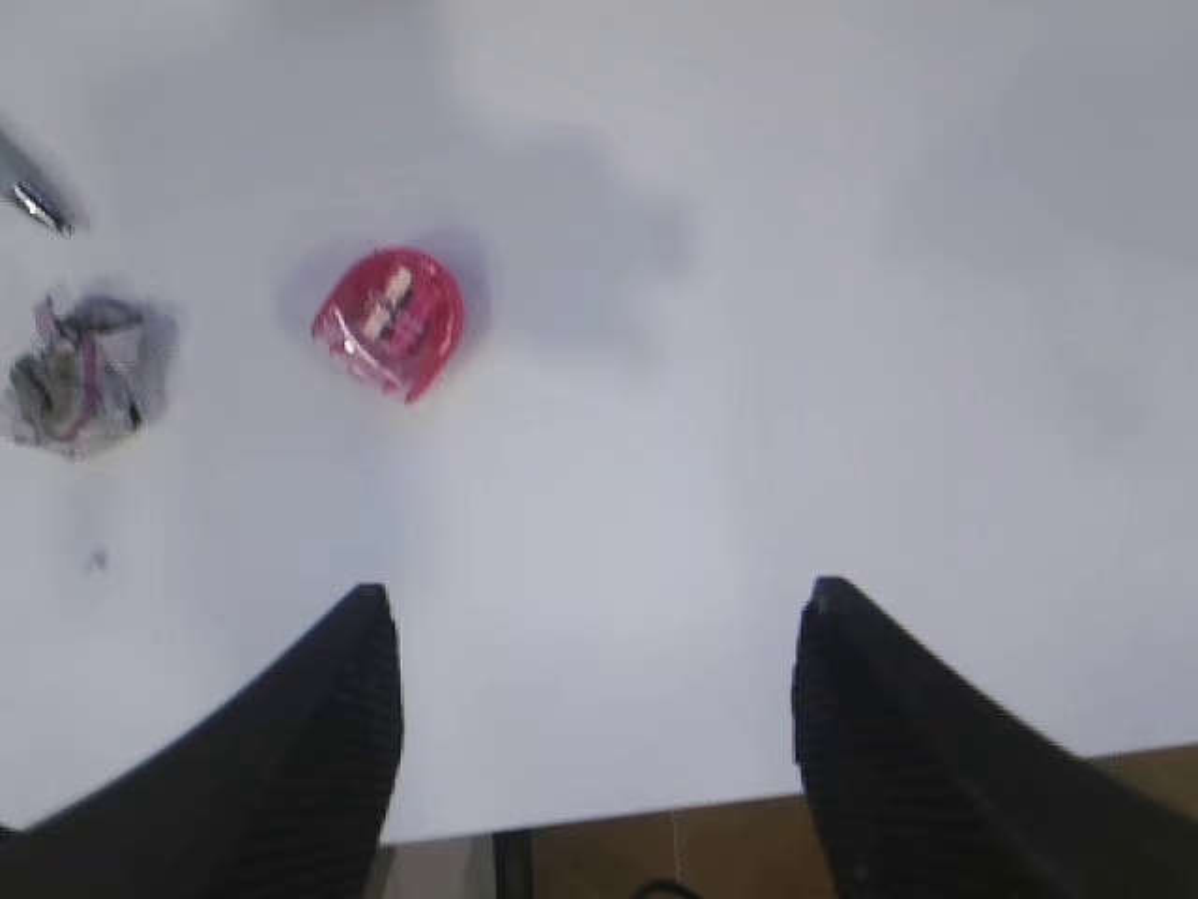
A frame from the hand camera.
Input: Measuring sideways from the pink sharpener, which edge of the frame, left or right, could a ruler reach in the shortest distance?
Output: left
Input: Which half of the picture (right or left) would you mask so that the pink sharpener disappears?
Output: left
